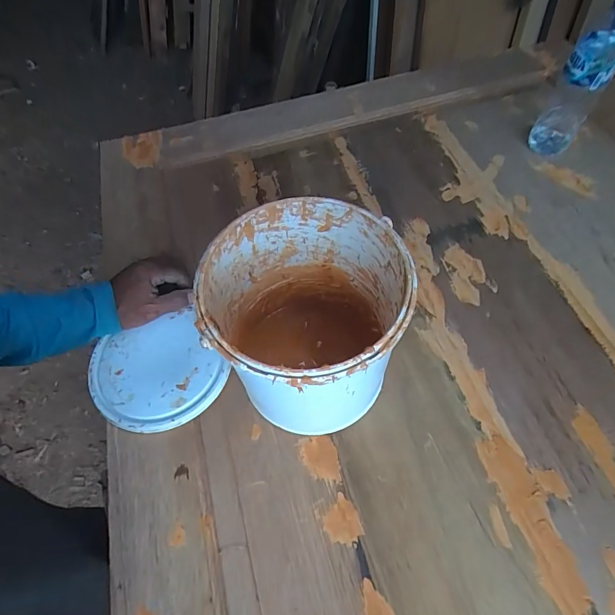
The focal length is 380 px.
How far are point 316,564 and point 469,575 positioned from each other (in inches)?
5.79

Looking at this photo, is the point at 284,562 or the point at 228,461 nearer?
the point at 284,562

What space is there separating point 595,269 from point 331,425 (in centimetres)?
43.7

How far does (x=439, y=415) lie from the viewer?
435mm

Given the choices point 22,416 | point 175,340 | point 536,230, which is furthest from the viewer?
point 22,416

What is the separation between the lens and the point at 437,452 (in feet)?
1.371

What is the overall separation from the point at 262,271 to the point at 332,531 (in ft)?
0.922

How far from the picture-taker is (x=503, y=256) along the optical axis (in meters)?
0.545

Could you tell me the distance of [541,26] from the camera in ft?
5.267

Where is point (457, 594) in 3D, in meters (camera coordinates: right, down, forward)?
(0.141, 0.270, 0.354)

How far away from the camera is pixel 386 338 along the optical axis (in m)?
0.278

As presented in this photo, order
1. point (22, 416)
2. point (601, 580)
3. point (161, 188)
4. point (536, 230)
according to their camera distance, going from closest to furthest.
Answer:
point (601, 580)
point (536, 230)
point (161, 188)
point (22, 416)

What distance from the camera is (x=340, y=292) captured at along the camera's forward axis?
1.581ft

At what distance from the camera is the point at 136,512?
39.6 cm

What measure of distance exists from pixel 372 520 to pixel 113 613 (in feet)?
0.849

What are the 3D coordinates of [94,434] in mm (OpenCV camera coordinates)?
(-741, 441, 1307)

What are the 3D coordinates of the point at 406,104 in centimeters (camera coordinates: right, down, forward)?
(19.8, -40.5, 75.3)

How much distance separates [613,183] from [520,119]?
0.813ft

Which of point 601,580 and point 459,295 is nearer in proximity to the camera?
point 601,580

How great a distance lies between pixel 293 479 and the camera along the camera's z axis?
16.13 inches

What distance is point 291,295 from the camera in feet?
1.604

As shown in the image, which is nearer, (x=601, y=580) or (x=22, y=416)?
(x=601, y=580)

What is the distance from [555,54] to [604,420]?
2.810 ft
